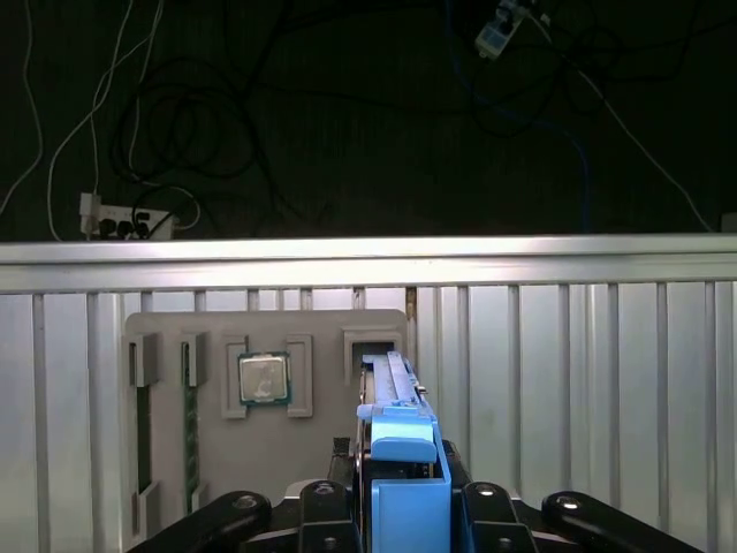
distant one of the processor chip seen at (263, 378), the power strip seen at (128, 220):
power strip
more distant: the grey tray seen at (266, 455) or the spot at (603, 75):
spot at (603, 75)
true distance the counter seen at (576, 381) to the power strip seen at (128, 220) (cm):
112.8
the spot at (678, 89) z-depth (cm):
122.1
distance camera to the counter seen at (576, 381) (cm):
35.6
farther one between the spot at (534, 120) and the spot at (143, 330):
spot at (534, 120)
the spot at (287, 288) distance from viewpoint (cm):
34.6
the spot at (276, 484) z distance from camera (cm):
33.9
